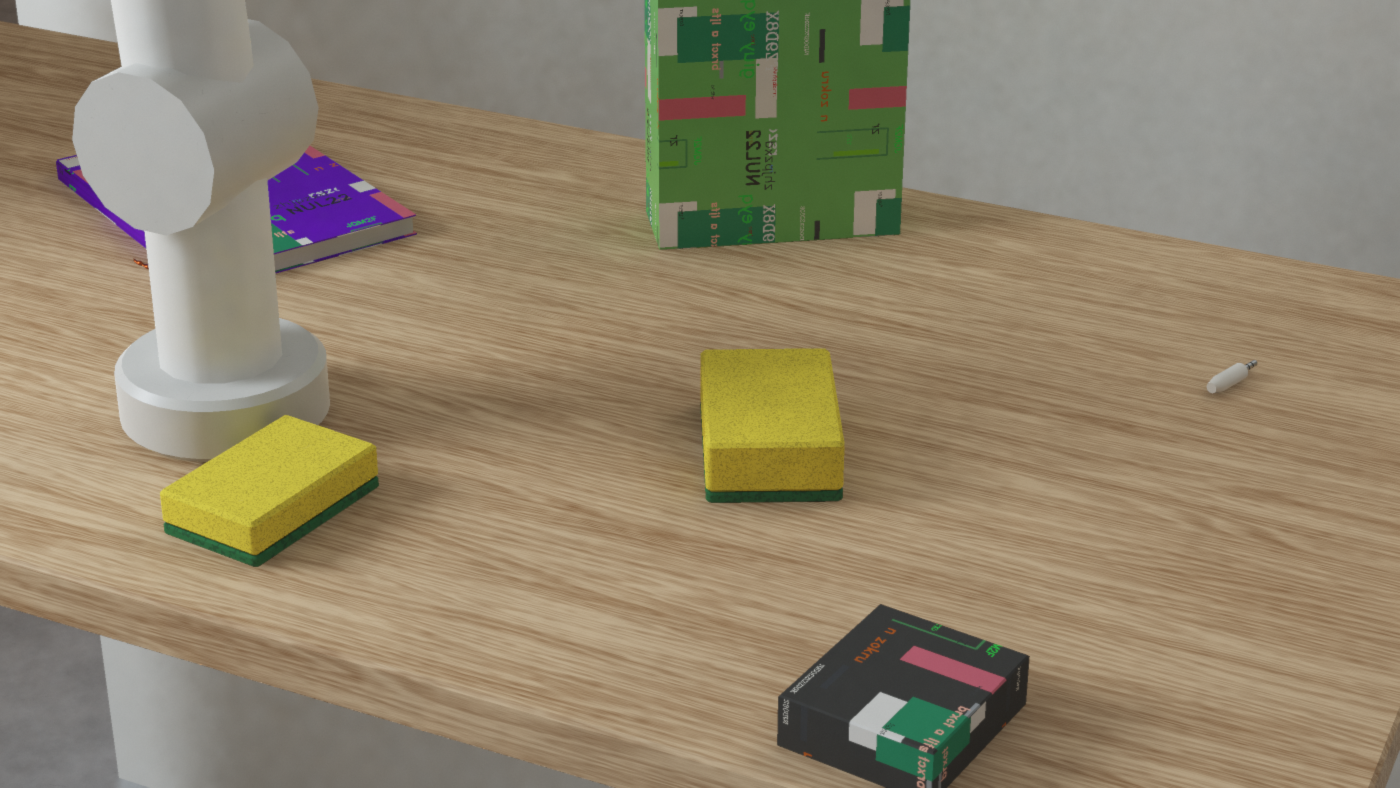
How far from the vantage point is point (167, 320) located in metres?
1.241

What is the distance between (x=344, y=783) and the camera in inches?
91.27

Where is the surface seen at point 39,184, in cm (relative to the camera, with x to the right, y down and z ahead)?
(-41.8, -13.3, 156.5)

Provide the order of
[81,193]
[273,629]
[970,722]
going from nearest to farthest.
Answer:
[970,722] < [273,629] < [81,193]

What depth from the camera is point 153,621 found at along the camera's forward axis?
114.2cm

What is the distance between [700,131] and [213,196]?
360 mm

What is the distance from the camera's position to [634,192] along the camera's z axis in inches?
61.27

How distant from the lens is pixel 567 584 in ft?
3.773

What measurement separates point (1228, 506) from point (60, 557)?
0.564 m

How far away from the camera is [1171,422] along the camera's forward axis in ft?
4.235

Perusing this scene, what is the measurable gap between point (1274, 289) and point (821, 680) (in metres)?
0.520

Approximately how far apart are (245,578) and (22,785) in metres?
1.405

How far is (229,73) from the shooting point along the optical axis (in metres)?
1.186

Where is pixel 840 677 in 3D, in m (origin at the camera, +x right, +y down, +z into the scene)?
(0.059, 0.119, 1.037)

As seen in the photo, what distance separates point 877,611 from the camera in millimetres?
1082

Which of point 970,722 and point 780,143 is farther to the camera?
point 780,143

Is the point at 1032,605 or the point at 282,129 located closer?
the point at 1032,605
